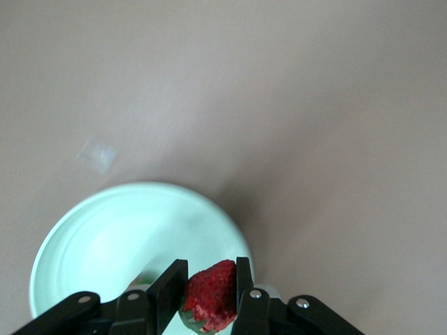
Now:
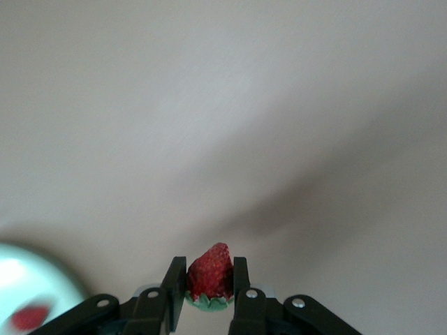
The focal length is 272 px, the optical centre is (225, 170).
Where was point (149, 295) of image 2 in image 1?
on the gripper
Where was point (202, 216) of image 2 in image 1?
[318, 104]
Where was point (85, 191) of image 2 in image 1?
[198, 110]
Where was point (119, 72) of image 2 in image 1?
out of view
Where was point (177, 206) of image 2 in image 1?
[293, 101]
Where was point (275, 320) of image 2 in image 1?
on the gripper
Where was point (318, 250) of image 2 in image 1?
[422, 109]
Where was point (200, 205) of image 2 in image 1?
[314, 93]
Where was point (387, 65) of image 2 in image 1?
out of view
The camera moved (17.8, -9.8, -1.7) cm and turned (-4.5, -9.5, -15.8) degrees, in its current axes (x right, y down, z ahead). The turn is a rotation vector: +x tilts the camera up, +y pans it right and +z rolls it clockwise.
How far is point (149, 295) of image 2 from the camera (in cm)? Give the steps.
Match in image 1: it moves with the camera, so can't triangulate
Depth by eye ≈ 11.5 cm
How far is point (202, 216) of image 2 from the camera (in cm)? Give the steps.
Match in image 1: (318, 104)
Lens distortion: small
Without the rotation = (318, 104) rotated by (4.5, 9.5, 15.8) degrees = (394, 112)
Disparity in x = 394 − 202 = 192 px
Pixels from centre = 394 − 225 = 169 px
Depth = (focal length × move right − pixels from centre × move ahead) / disparity = (272 × 17.8 − 169 × (-1.7)) / 192 = (4841.6 − (-287.3)) / 192 = 5128.9 / 192 = 26.7 cm
